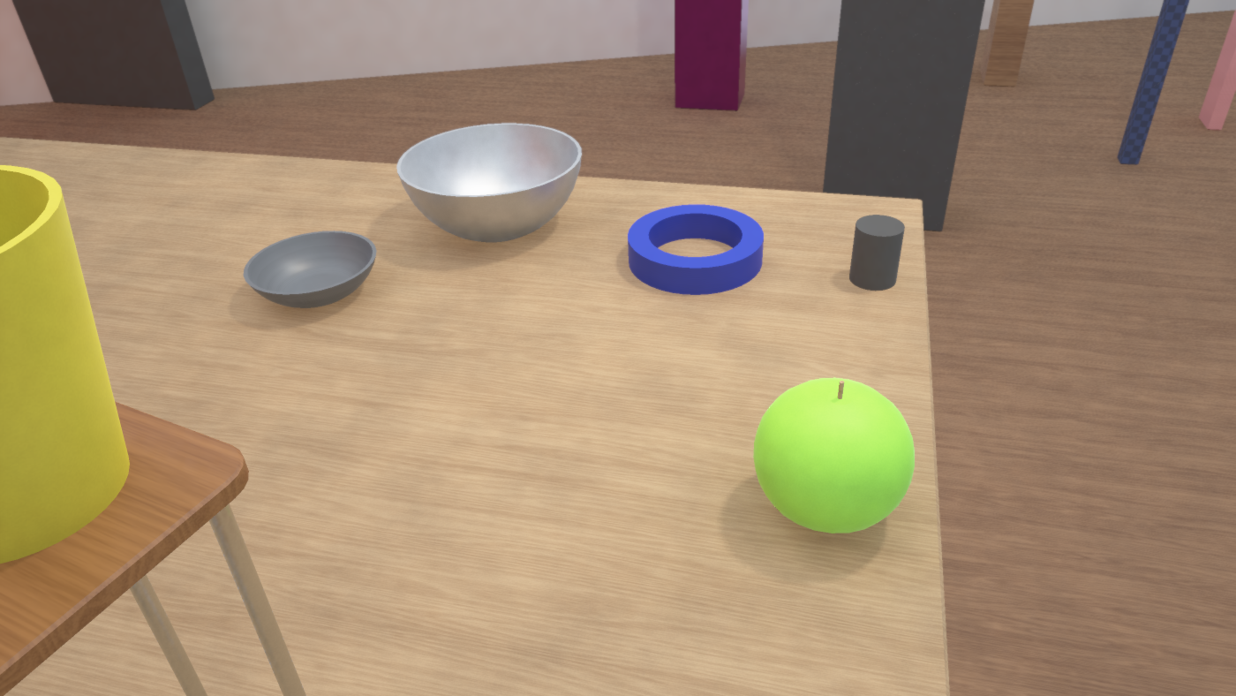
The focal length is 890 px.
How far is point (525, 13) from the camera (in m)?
3.42
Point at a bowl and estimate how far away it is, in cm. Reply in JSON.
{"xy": [492, 172], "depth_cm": 84.2}
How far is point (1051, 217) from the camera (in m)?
2.30
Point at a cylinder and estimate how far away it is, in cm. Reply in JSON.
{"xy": [876, 252], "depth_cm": 66.9}
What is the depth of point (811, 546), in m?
0.48
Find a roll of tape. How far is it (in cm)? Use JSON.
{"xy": [695, 269], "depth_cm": 68.0}
